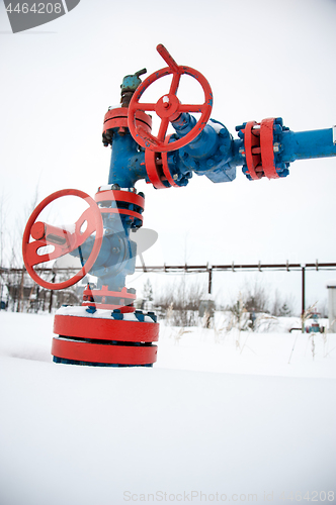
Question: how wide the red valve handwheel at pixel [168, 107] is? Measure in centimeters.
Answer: 35.6 cm

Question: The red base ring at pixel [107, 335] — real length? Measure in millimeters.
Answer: 432 mm

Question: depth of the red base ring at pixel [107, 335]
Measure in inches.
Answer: 66.4 in

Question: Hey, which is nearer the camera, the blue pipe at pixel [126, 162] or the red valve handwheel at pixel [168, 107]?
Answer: the red valve handwheel

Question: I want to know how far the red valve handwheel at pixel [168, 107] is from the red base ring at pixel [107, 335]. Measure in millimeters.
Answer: 959 mm

